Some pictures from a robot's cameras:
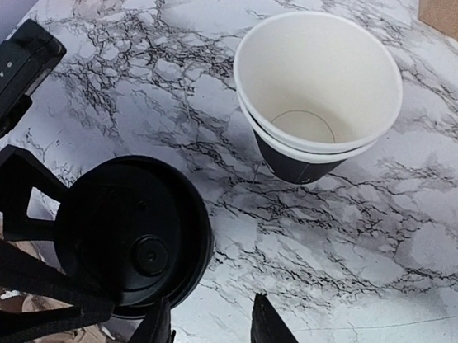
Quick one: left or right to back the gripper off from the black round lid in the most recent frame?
right
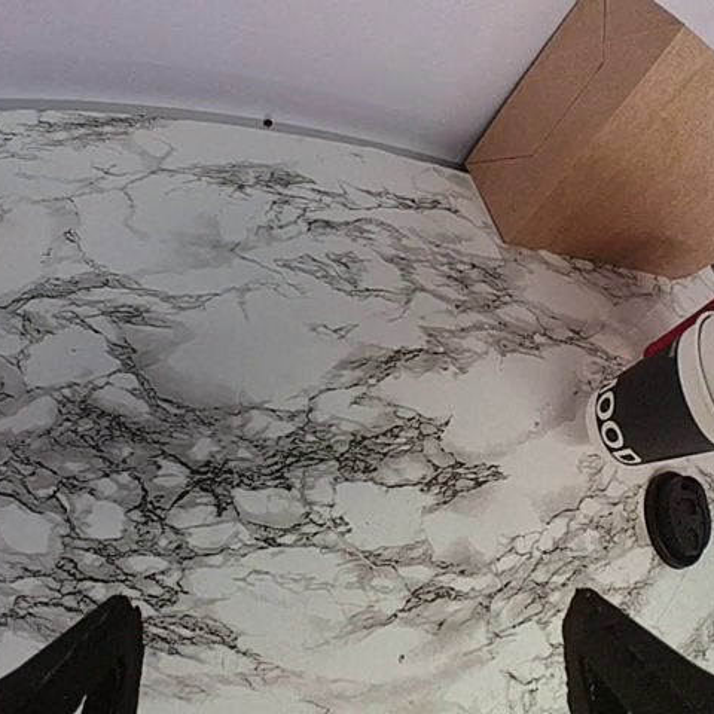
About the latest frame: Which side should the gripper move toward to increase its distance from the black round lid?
left
